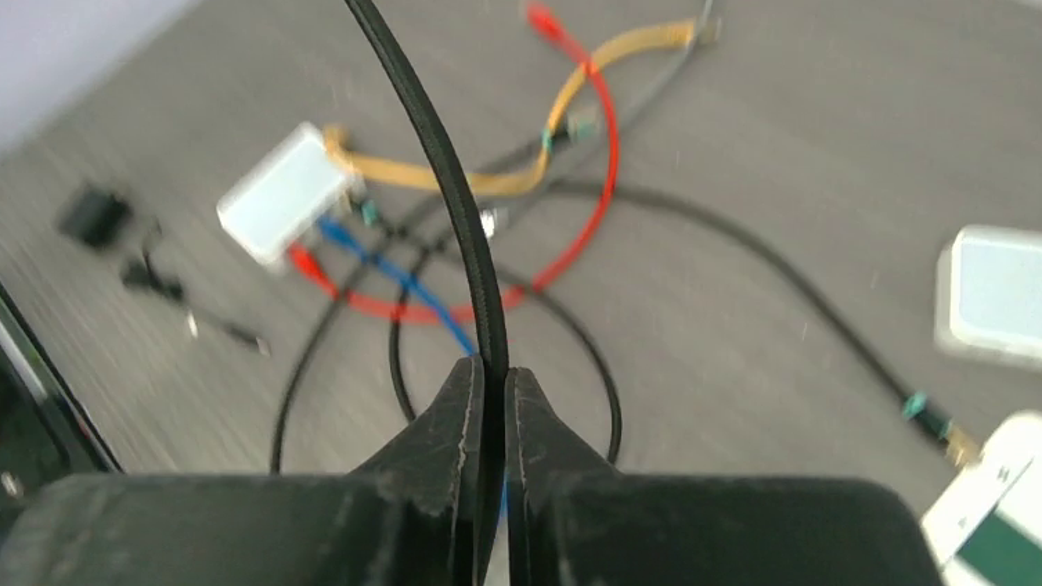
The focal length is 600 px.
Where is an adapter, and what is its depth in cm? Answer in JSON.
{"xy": [287, 194], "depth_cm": 46.8}
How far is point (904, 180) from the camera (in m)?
0.402
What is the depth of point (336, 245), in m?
0.467
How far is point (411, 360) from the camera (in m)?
0.418
